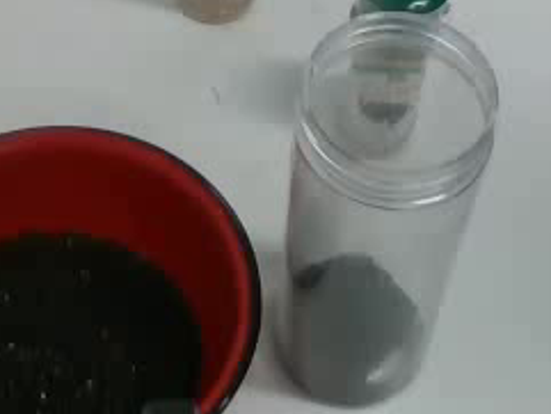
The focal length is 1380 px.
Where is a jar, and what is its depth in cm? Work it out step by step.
Position in the image: (378, 218)
Edges: (291, 192), (464, 225)
Size in the image = √((464 - 291)² + (225 - 192)²) = 176 px
Physical size ≈ 5.8 cm
Distance from the camera = focal length · physical size / size in the image = 1380 · 5.8 / 176 = 45.5 cm
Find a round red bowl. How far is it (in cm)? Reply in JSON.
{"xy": [99, 184], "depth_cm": 56.4}
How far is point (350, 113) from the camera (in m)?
0.422
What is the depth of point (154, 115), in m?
0.633
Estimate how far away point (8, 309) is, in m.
0.536
